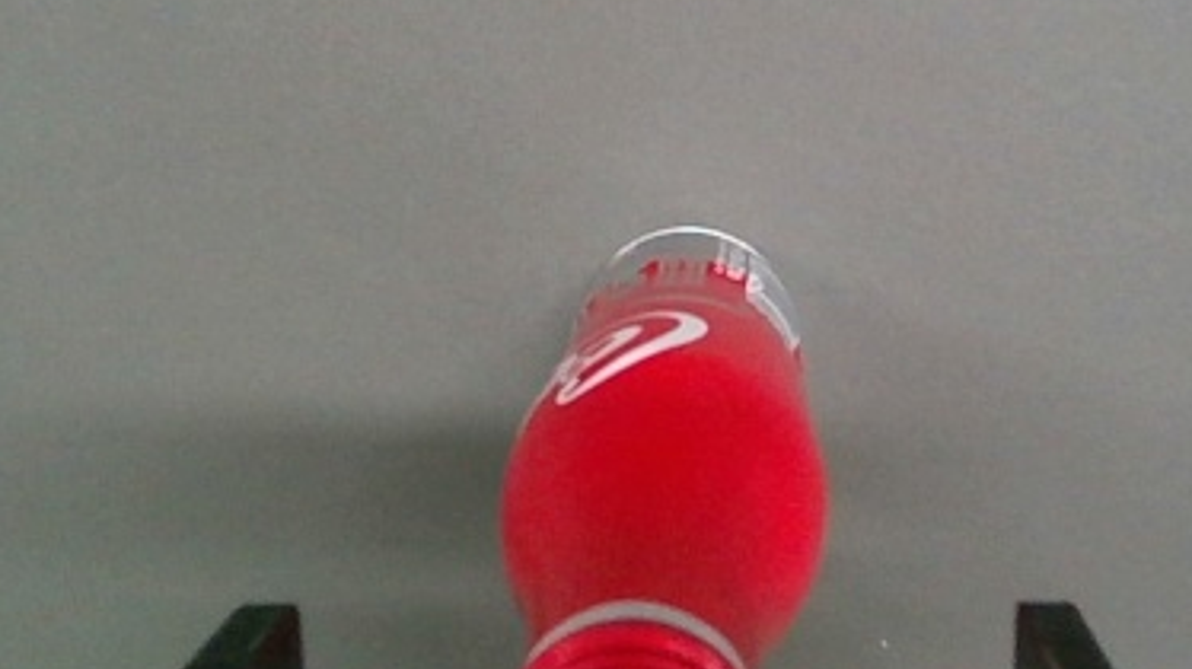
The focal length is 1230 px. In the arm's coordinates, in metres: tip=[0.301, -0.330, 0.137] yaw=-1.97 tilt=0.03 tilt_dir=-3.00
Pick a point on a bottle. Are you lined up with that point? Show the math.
Bottle: at (661, 508)
Going straight down, the gripper lands at: (644, 627)
Gap right in the image: about 0.002 m
Gap up in the image: about 0.017 m
Image right, in the arm's axes = (cos(yaw), sin(yaw)) = (cos(-1.97), sin(-1.97)) = (-0.389, -0.921)
Image up, in the arm's axes = (-sin(yaw), cos(yaw)) = (0.921, -0.389)
Move = gap right * image right + gap up * image up = 0.002 * (-0.389, -0.921) + 0.017 * (0.921, -0.389) = (0.015, -0.008) m
New position = tip + move = (0.301, -0.330) + (0.015, -0.008) = (0.316, -0.338) m
Distance to move = sqrt(0.015^2 + (-0.008)^2) = 0.017 m
Lined up (within 0.02 m)? 0.017 < 0.02, so yes
